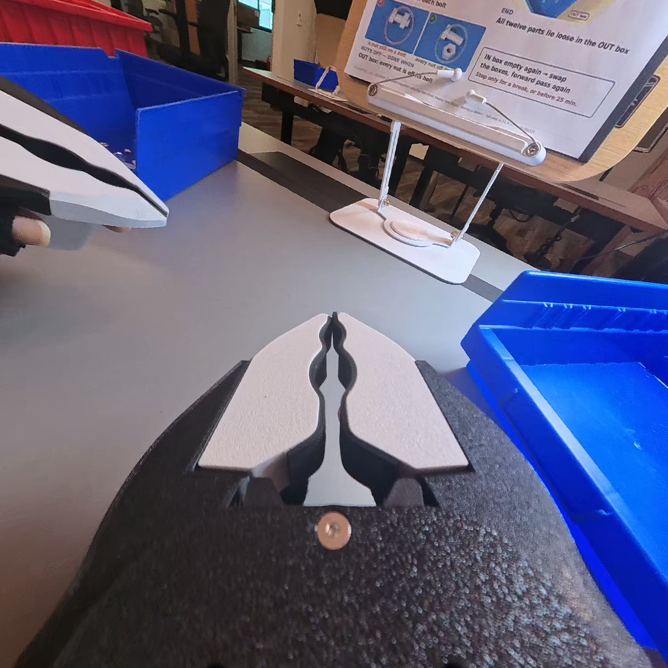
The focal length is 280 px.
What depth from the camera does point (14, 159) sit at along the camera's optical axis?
0.453ft

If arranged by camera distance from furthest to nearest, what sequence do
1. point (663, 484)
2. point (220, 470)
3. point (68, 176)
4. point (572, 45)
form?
point (572, 45)
point (663, 484)
point (68, 176)
point (220, 470)

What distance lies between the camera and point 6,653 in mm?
106

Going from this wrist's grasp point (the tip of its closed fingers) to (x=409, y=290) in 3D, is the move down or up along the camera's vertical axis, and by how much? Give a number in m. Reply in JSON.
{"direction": "up", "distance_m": 0.046}

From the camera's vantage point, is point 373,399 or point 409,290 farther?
point 409,290

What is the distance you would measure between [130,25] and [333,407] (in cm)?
86.7

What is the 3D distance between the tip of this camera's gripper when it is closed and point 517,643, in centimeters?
12.0

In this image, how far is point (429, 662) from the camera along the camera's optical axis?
0.037 meters

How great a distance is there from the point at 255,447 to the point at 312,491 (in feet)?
0.397

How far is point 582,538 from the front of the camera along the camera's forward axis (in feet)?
0.549

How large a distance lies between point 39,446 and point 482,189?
1.884m

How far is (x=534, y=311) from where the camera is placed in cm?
23.6

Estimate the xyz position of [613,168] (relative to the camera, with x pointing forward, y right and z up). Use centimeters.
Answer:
(207.6, 207.3, 122.8)

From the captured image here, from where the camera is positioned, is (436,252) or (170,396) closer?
(170,396)

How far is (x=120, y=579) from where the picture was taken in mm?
45

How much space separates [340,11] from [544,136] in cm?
196.6

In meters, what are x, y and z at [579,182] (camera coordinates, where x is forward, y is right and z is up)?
(1.429, 1.253, 0.774)

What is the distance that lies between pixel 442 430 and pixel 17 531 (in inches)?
7.63

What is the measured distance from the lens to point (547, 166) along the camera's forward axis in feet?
0.961

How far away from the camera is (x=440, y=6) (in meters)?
0.292

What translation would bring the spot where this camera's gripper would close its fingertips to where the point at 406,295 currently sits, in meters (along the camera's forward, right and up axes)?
(0.192, 0.088, 0.037)

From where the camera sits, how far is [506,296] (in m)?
0.219

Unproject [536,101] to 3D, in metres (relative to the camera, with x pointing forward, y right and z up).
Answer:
(0.279, 0.202, 0.232)

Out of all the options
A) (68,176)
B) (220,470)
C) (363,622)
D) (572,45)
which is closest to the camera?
(363,622)

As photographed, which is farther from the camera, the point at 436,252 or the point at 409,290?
the point at 436,252

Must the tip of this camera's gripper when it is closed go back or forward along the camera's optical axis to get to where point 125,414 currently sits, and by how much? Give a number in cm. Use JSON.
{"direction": "forward", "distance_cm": 3.0}

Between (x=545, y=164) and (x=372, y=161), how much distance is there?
1600 millimetres
